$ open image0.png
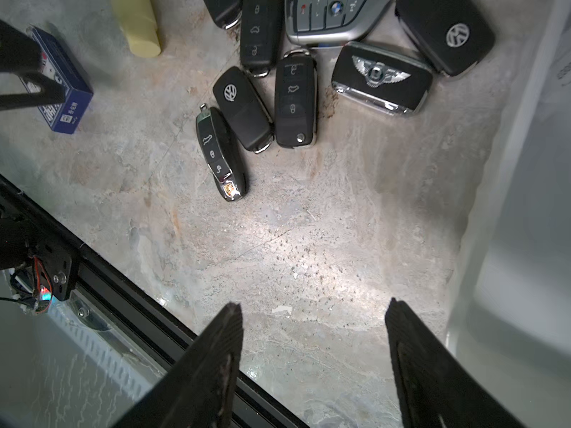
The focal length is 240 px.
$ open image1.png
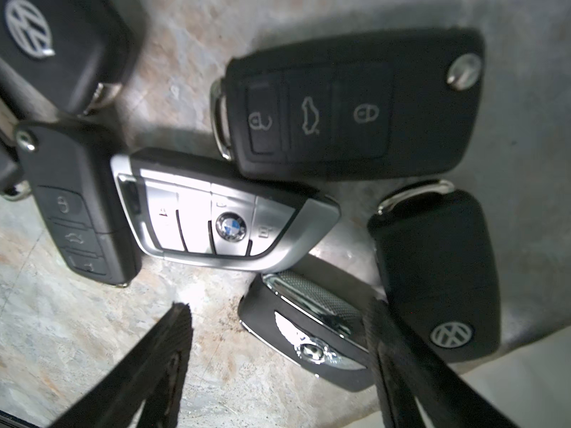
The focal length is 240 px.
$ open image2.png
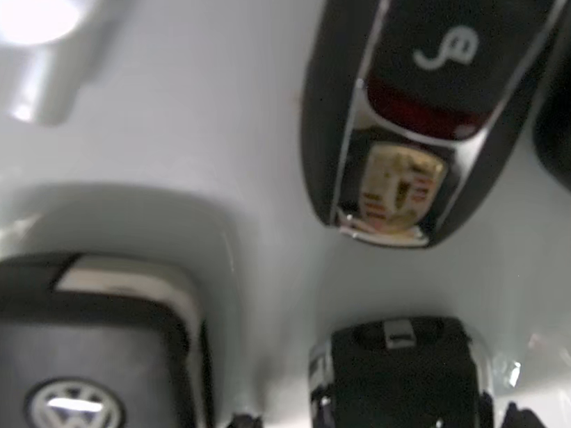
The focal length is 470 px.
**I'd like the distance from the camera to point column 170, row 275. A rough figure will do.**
3 inches.

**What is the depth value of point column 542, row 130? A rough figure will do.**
3 inches.

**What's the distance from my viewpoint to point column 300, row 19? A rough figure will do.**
3 inches.

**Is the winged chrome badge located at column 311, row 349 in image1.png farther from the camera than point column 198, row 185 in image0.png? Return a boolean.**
False

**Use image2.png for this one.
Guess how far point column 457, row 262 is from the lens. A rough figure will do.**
3 inches.

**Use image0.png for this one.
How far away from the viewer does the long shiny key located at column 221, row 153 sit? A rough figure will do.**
9 inches.

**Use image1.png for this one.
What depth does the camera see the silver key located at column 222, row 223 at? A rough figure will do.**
3 inches.

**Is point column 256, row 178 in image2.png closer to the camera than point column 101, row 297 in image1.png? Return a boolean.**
True

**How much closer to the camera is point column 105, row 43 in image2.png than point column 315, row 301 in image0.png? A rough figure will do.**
5 inches.

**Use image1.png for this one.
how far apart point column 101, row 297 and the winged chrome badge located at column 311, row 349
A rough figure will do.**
4 inches.

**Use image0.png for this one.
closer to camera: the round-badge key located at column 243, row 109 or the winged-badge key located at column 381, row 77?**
The winged-badge key.

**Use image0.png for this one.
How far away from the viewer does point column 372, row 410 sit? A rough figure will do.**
8 inches.

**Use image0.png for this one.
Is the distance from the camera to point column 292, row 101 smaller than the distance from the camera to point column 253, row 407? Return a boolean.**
True

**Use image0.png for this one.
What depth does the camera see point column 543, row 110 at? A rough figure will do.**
6 inches.

